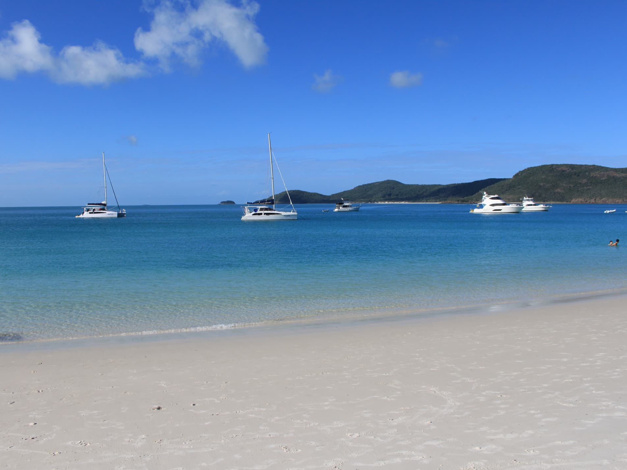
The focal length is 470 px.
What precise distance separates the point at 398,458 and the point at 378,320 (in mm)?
7222

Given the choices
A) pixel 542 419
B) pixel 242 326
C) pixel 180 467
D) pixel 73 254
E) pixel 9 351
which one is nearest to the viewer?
pixel 180 467

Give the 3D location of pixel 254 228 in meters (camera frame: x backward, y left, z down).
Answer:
(-59.76, 7.47, -0.77)

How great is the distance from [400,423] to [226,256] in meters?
23.7

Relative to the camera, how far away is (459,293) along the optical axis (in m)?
16.0

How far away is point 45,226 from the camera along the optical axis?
7188 centimetres

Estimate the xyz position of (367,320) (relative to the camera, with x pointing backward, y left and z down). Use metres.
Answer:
(-11.96, -1.37, 2.16)

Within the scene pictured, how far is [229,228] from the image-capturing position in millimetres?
62698

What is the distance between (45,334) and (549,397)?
33.9ft

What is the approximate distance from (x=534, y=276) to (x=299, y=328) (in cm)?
1278

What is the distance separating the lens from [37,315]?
1283cm

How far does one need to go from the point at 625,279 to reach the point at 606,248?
14757 mm

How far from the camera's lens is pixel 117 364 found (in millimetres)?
8231

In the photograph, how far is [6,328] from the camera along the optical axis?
11.5 metres

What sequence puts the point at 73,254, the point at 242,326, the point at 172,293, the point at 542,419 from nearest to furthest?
the point at 542,419
the point at 242,326
the point at 172,293
the point at 73,254

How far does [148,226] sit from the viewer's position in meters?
71.1

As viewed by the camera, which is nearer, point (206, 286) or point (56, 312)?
point (56, 312)

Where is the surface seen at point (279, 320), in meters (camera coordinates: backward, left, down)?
(-12.19, 0.89, 2.20)

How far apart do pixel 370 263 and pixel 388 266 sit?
161 cm

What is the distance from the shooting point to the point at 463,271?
2124 cm

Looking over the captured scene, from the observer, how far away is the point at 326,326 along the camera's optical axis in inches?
448

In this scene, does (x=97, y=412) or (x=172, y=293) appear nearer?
(x=97, y=412)

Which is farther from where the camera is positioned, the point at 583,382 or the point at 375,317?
the point at 375,317
